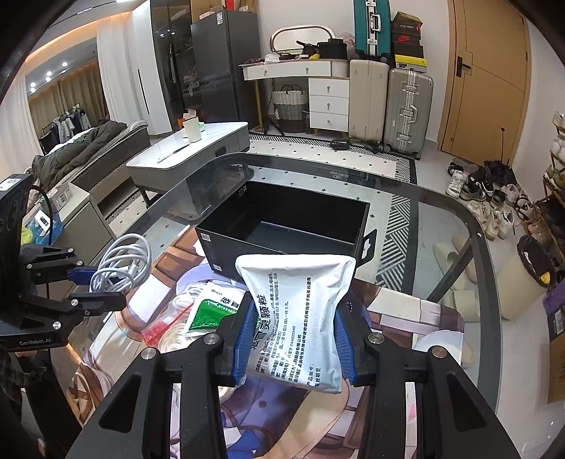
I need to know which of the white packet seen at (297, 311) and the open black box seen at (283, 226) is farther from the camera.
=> the open black box
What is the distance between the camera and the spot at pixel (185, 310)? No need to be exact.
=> 19 cm
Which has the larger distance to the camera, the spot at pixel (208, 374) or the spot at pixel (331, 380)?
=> the spot at pixel (331, 380)
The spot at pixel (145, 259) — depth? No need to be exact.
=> 14 cm
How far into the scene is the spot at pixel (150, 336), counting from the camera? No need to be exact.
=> 19 cm
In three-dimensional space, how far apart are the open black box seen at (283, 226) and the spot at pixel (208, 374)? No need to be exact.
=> 28 cm
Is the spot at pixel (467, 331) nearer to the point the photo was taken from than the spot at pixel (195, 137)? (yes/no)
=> yes
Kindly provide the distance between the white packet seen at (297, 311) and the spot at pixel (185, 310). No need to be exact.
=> 14 cm
